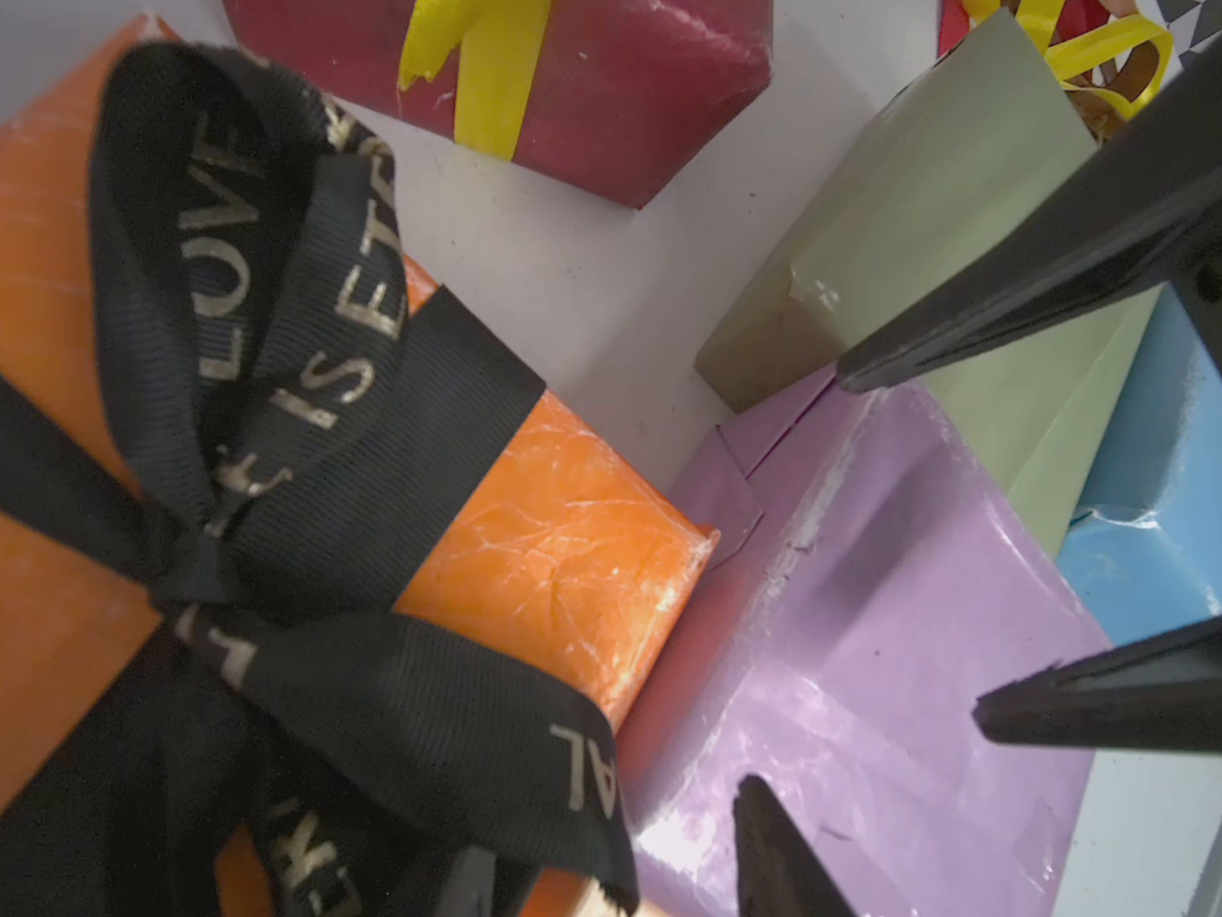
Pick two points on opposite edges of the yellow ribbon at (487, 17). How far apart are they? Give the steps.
Real size ~ 3.1 cm
Edge pixels: (416, 0), (544, 32)
Apparent size = sqrt((544 - 416)**2 + (32 - 0)**2) = 132 px
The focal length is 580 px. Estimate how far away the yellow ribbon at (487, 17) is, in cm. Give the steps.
Distance = focal length * real size / apparent size = 580 * 3.1 / 132 = 13.6 cm
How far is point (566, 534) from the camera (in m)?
0.11
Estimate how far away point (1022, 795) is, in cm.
16.1
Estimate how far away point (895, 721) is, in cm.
14.8
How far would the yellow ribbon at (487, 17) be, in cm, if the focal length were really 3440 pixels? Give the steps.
Distance = focal length * real size / apparent size = 3440 * 3.1 / 132 = 80.8 cm
